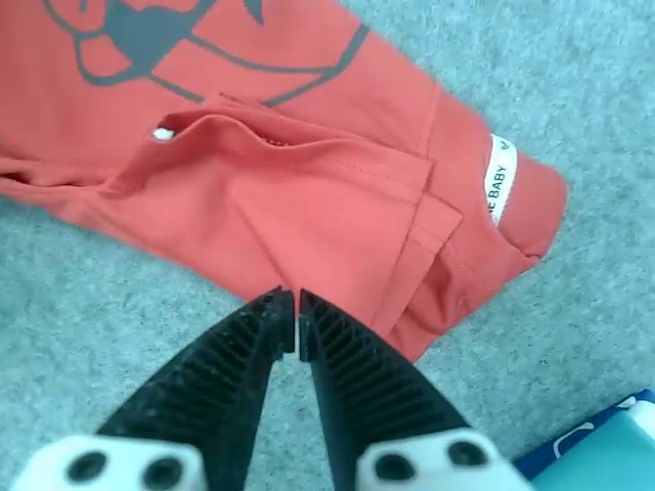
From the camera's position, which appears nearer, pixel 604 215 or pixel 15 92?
pixel 15 92

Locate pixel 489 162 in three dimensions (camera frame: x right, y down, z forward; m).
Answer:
(0.065, -0.030, 0.179)

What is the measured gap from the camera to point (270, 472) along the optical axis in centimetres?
22.6

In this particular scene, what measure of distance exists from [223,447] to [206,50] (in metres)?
0.146

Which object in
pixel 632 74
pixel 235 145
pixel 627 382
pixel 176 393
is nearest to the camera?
pixel 176 393

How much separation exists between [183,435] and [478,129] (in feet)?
0.498

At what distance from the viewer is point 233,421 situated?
0.088 m

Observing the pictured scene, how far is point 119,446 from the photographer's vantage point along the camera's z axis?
0.076 metres

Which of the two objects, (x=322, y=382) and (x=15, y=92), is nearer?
(x=322, y=382)

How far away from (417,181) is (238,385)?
0.109 m

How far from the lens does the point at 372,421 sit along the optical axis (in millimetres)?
88

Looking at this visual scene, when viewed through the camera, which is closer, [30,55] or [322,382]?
[322,382]

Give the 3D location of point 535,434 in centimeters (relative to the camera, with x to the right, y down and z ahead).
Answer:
(10.8, 9.8, 23.6)

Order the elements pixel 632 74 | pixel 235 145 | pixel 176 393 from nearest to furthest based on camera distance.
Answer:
pixel 176 393
pixel 235 145
pixel 632 74

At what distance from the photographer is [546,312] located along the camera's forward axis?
22.1 centimetres

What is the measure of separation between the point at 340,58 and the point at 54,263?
0.144 meters

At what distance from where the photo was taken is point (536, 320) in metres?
0.222

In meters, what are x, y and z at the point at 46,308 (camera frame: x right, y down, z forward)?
(-0.118, 0.029, 0.200)

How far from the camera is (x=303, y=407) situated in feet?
0.722

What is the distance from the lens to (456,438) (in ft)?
0.262

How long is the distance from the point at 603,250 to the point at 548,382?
6.9 cm

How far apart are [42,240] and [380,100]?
149 mm

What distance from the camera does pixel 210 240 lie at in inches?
7.10
